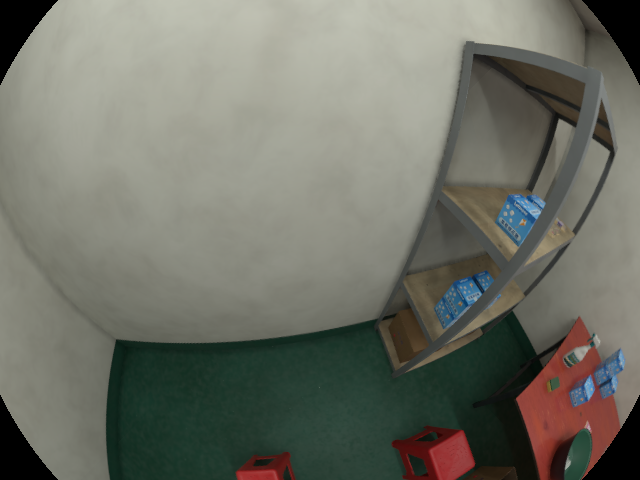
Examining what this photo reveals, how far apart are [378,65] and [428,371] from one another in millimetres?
1803

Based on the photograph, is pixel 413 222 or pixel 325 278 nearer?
pixel 413 222

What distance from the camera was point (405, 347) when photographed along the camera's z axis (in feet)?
3.86

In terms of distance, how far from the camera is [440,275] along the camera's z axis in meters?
1.12

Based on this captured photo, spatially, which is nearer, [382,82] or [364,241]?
[382,82]

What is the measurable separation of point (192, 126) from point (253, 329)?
1.17 metres

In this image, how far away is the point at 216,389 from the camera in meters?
1.13

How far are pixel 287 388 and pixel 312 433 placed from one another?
0.37 metres

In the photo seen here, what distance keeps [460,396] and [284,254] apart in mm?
1658

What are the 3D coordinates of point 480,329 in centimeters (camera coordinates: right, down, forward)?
(137.9, 76.9, 136.5)

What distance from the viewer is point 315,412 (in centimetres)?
108.3

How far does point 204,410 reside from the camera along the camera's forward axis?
998 millimetres

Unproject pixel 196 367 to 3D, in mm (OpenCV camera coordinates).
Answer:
(-934, 965, 1231)

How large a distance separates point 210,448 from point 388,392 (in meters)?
1.30

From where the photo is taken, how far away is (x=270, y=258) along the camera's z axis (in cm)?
82.9

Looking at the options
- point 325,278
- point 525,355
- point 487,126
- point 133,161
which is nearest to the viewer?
point 133,161

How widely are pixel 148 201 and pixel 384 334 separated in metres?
1.59

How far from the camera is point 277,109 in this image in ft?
1.55

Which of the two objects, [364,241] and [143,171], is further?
[364,241]

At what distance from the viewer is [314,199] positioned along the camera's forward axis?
2.260 ft

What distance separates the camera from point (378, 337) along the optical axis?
59.05 inches

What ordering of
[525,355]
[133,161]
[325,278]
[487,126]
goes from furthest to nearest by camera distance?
[525,355] → [325,278] → [487,126] → [133,161]

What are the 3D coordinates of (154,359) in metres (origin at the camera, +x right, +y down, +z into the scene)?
(-1.365, 0.985, 1.196)
